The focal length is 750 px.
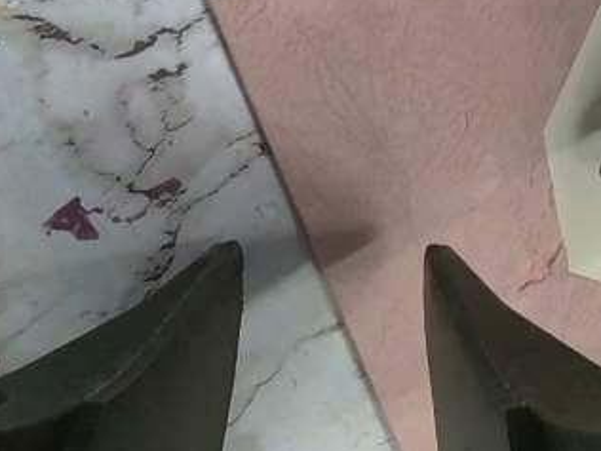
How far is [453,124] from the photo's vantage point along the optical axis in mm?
161

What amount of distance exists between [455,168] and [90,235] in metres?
0.08

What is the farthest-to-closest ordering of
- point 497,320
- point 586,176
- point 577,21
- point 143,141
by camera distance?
1. point 586,176
2. point 577,21
3. point 143,141
4. point 497,320

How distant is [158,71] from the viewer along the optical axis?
0.435ft

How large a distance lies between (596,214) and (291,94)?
0.313 ft

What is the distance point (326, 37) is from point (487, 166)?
0.05 metres

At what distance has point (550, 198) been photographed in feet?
0.60

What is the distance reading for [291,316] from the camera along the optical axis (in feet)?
0.55

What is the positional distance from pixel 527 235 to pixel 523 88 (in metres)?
0.04

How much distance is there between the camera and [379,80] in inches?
5.89

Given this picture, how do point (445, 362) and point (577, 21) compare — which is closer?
point (445, 362)

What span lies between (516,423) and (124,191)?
0.309 ft

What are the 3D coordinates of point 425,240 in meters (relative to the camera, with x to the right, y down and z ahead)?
(0.029, 0.003, 0.172)

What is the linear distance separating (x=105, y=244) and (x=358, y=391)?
3.00 inches

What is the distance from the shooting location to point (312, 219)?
0.16 m

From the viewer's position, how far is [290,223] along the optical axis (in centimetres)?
15.7

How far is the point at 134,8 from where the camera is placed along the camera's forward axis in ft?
0.41

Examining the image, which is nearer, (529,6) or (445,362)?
(445,362)

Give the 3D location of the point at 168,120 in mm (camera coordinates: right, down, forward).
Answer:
(-24, -19, 137)

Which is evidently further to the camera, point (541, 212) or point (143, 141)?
point (541, 212)

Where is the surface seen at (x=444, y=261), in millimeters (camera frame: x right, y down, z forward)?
(25, 6, 130)

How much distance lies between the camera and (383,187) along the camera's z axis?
0.528 ft

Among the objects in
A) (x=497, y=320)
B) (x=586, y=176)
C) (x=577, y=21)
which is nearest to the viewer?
(x=497, y=320)
